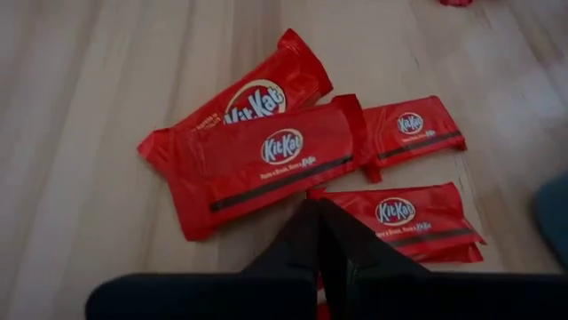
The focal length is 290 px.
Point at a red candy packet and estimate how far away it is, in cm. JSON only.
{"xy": [247, 163], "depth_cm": 10.3}
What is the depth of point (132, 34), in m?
0.131
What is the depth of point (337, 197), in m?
0.116
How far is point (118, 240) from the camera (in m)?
0.094
